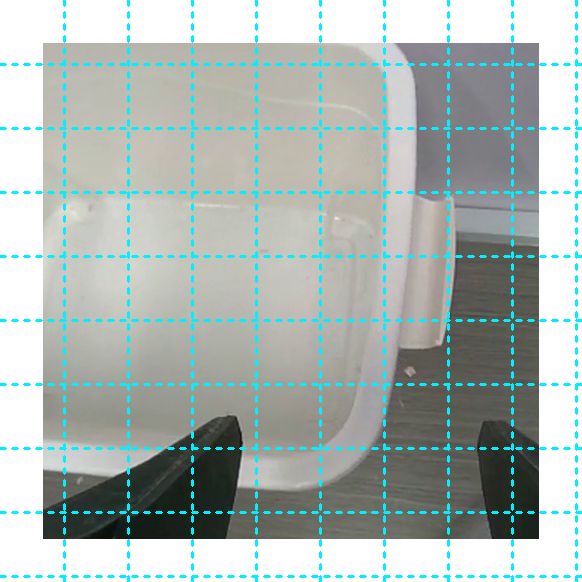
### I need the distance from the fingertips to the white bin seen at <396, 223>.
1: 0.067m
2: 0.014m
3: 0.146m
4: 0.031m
3

